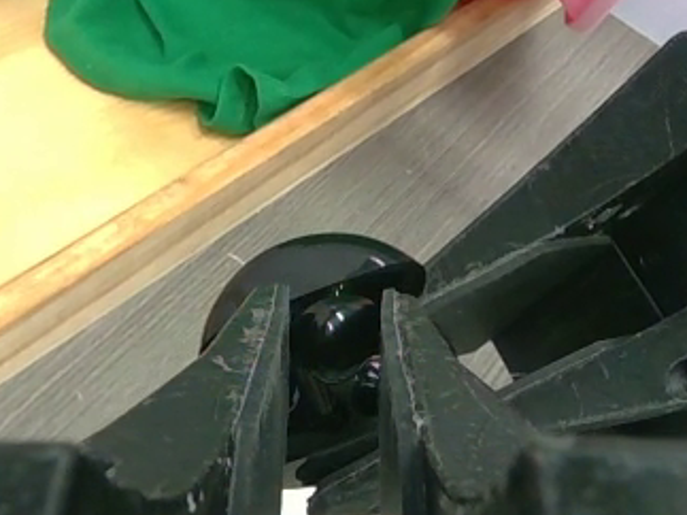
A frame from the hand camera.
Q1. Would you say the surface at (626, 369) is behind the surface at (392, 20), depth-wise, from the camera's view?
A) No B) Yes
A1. A)

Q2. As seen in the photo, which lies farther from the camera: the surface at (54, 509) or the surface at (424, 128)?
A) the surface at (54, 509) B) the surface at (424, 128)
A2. B)

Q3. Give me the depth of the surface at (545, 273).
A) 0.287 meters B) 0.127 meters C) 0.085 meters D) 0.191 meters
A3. D)

